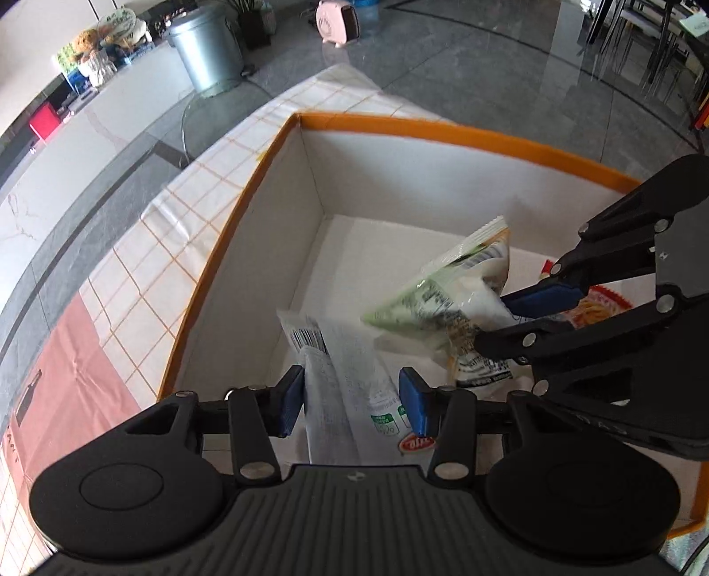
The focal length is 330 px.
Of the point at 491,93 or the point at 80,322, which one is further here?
the point at 491,93

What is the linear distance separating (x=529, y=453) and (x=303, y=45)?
1781mm

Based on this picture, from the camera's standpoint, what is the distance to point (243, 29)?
1.198 meters

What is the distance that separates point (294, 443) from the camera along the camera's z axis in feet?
0.638

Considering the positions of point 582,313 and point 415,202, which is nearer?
point 582,313

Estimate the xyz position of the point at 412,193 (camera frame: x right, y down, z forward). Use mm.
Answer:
(43, -76, 235)

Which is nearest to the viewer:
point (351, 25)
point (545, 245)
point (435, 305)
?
point (435, 305)

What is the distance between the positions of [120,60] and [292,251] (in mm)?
1587

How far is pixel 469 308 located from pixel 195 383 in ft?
0.456

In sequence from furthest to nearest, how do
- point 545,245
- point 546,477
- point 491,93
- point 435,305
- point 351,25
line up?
1. point 351,25
2. point 491,93
3. point 545,245
4. point 435,305
5. point 546,477

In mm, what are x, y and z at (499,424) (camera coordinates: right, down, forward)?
(42, 37, 83)

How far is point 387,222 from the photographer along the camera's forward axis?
0.869 feet

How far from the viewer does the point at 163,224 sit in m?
0.292

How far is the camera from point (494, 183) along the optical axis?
20.7 cm

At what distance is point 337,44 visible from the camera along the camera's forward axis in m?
1.226

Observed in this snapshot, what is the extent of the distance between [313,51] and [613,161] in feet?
4.424

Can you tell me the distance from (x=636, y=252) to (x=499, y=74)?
4.570 ft

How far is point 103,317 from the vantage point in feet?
0.836

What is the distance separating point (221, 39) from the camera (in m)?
0.948

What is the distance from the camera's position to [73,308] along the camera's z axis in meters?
0.266

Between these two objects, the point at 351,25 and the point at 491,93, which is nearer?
the point at 491,93

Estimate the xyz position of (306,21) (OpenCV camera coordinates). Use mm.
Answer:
(-290, -1641, 1439)

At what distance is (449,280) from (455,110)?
3.367ft
